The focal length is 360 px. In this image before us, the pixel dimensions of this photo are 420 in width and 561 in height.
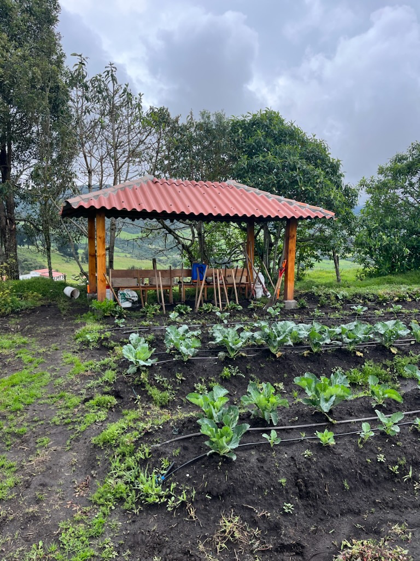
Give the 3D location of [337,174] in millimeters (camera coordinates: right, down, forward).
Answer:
(4761, -3962, 13461)

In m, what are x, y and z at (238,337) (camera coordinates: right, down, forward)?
(0.43, 0.85, 5.36)

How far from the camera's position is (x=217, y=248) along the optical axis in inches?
546

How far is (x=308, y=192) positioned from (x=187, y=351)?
29.8 feet

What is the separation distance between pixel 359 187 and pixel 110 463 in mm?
14481

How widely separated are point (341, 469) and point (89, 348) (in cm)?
443

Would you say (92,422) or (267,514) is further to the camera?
(92,422)

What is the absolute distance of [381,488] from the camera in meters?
2.94

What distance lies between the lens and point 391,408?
3951mm

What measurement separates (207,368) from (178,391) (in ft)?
2.08

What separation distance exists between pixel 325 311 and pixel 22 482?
7081 mm

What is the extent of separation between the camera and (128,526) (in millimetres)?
2580

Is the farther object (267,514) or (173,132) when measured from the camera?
(173,132)

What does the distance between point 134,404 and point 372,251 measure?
1248cm

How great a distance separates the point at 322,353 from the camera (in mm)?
5547

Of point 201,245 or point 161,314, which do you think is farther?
point 201,245

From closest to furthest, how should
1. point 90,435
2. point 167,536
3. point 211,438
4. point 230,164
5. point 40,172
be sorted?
point 167,536
point 211,438
point 90,435
point 40,172
point 230,164

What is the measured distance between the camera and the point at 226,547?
2.39m

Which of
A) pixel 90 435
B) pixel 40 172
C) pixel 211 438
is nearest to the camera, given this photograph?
pixel 211 438

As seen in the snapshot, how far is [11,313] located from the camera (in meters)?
8.82

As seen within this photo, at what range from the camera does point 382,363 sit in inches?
213

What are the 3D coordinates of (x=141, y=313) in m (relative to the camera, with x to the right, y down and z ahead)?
(-1.60, 0.77, 8.39)

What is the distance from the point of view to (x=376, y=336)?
6.04m
